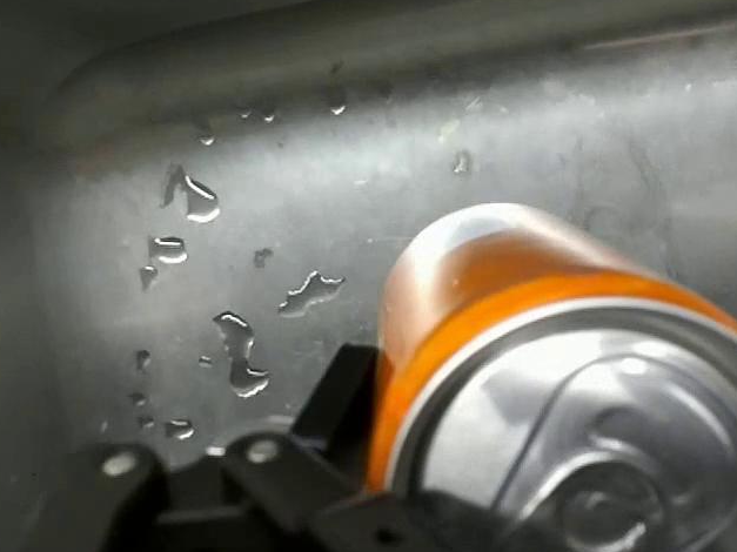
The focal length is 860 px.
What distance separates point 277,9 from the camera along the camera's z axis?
0.291 m

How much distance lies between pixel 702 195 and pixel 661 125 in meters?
0.027

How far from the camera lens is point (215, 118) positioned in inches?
12.17

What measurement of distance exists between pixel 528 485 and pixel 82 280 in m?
0.234

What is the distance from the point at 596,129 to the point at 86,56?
174 mm

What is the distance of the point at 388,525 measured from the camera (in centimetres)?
9.6

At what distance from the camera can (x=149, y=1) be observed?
0.858ft

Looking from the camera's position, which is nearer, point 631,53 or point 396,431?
point 396,431

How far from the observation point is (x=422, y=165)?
0.303 meters

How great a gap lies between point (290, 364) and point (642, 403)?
20.7 cm

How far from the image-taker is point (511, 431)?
0.381 ft

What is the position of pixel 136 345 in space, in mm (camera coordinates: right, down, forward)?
(-85, 26, 315)

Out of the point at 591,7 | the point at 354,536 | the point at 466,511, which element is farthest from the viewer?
the point at 591,7

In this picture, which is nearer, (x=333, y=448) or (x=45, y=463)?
(x=333, y=448)

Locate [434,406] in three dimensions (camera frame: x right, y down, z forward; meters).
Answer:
(0.009, 0.018, 0.117)

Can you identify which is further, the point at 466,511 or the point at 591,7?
the point at 591,7

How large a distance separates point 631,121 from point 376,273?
0.101 metres

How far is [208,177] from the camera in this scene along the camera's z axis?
31.1cm

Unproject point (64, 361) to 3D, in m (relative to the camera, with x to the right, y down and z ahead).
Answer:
(-0.110, 0.031, 0.310)

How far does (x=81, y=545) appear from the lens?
9.9cm

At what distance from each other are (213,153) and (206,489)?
21.0cm

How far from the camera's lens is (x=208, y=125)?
0.310 metres

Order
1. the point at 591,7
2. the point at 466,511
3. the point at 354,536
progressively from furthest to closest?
the point at 591,7, the point at 466,511, the point at 354,536
